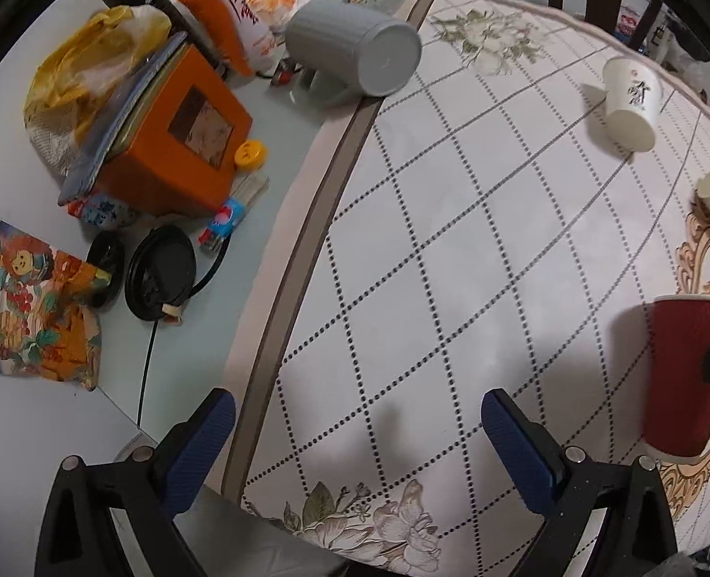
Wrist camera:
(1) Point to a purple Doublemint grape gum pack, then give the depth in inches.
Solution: The camera can't see the purple Doublemint grape gum pack from here.
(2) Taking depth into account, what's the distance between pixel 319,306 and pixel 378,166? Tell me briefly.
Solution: Straight-line distance, pixel 319,306 to pixel 378,166: 4.6 in.
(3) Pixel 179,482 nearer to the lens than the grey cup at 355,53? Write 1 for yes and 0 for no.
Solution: 1
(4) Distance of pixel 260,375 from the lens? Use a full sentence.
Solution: Relative to the camera, pixel 260,375 sits at a depth of 8.1 in.
